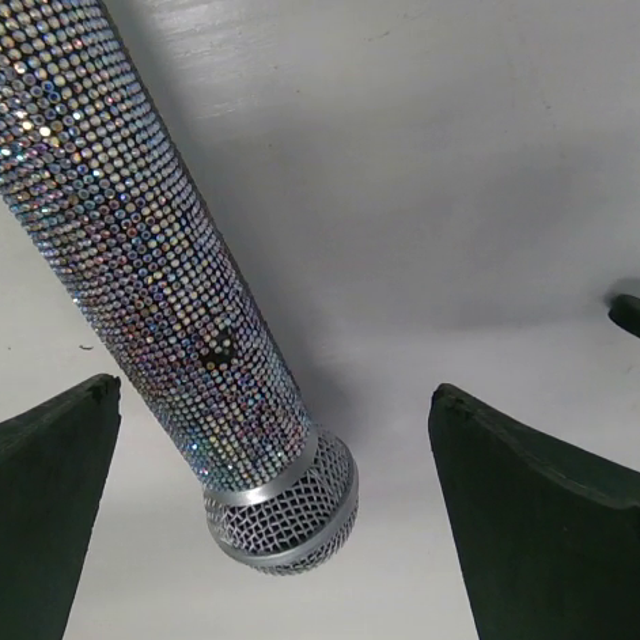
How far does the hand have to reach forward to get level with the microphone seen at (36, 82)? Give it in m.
0.024 m
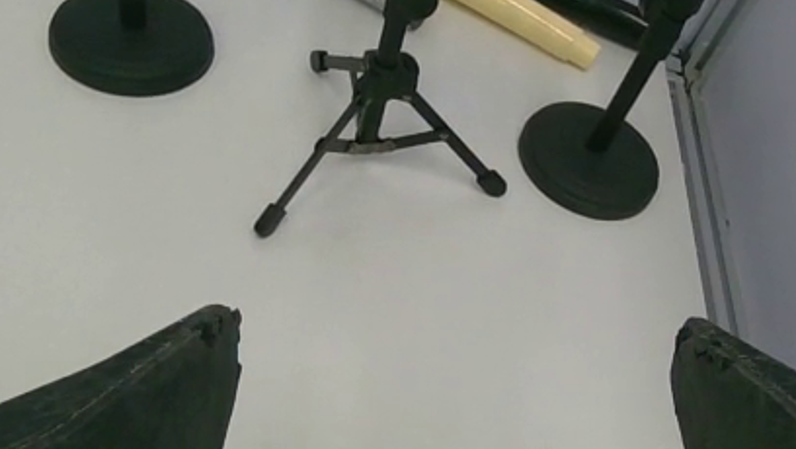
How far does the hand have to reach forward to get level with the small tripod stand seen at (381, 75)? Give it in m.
0.294 m
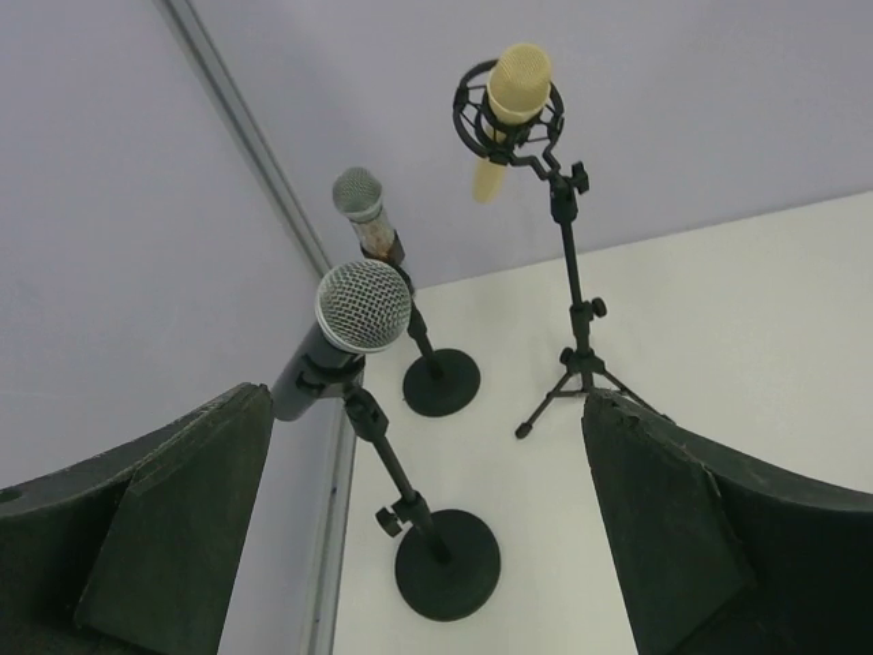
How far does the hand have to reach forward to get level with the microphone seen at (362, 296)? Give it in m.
0.109 m
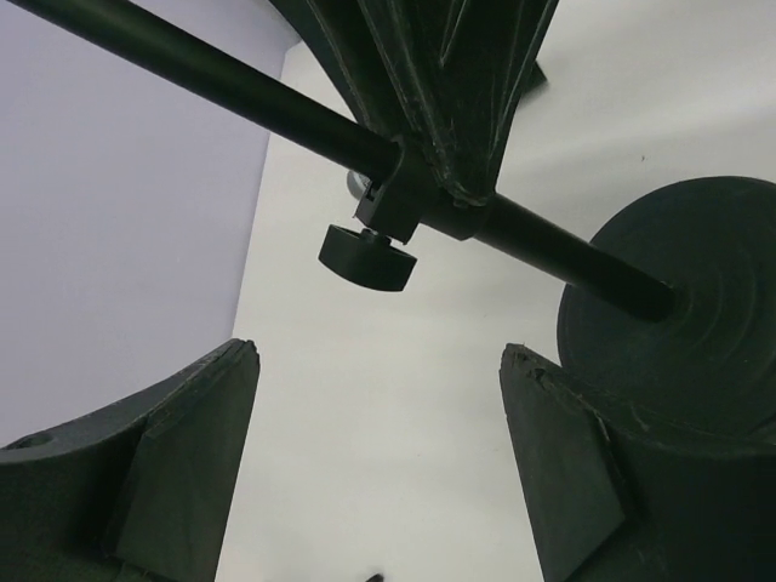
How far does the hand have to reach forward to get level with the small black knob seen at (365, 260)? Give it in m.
0.013 m
